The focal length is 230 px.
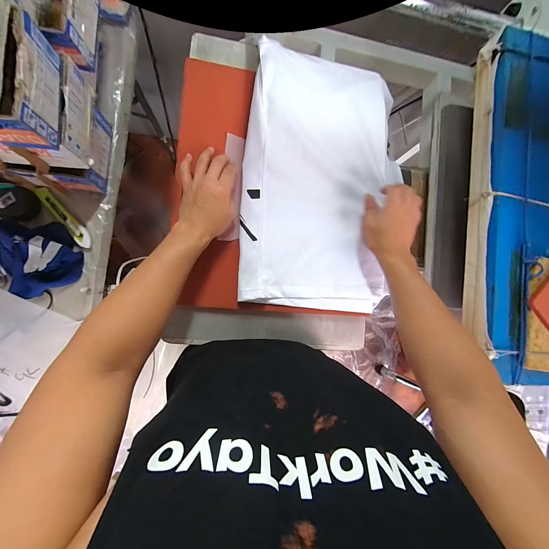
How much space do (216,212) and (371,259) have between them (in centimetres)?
30.4

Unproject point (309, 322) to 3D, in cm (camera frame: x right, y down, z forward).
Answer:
(6.9, 9.5, 46.6)

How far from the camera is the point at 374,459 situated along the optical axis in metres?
0.18

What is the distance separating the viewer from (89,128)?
44.4 cm

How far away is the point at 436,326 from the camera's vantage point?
0.32 meters

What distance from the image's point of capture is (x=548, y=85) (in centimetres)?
40.2

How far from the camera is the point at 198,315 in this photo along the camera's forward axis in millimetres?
441

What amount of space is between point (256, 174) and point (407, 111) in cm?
90.6

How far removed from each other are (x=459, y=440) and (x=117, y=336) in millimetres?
373

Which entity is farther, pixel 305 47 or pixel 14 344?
pixel 305 47

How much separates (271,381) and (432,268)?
450 mm

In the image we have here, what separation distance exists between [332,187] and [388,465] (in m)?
0.42

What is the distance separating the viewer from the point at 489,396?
0.26 m

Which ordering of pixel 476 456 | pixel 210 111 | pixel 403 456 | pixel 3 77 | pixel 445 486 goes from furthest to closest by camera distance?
pixel 210 111 → pixel 3 77 → pixel 476 456 → pixel 403 456 → pixel 445 486

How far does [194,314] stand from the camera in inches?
17.32

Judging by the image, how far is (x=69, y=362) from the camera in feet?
0.73

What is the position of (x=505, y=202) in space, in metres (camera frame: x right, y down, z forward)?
(0.375, -0.118, 0.381)

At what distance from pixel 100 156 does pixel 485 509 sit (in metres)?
0.75

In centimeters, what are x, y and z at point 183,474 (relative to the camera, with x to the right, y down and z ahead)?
(-6.2, 13.6, 15.9)

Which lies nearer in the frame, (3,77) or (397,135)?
(3,77)

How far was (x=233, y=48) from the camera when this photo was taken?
0.46 meters

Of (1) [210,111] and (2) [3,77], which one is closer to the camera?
(2) [3,77]

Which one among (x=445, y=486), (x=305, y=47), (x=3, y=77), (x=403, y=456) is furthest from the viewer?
(x=305, y=47)
